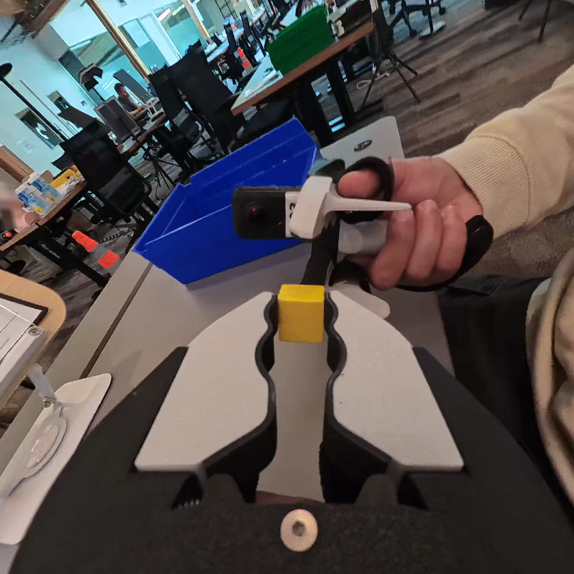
Prompt: Of the two, the spot at pixel column 104, row 186 and the spot at pixel column 412, row 373, which one is farther back?
Response: Farther: the spot at pixel column 104, row 186

Prompt: What's the depth to the spot at pixel column 241, row 114?
Response: Looks like 2.46 m.

Prompt: Calculate the distance from the spot at pixel column 74, row 203 to the spot at pixel column 200, row 90.
Response: The distance is about 1.50 m.

Prompt: Measure the straight-line distance from the spot at pixel column 241, row 114 to the spot at pixel column 563, row 439.
Response: roughly 2.68 m

